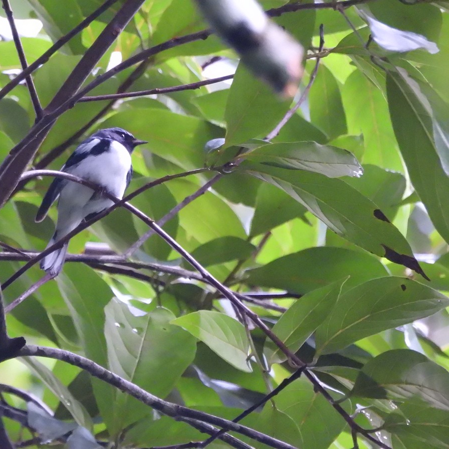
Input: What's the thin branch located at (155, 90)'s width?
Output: approx. 0.5 centimetres
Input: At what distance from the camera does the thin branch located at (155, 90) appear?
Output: approx. 68.3 centimetres
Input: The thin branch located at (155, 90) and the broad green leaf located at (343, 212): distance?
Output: approx. 17.4 centimetres
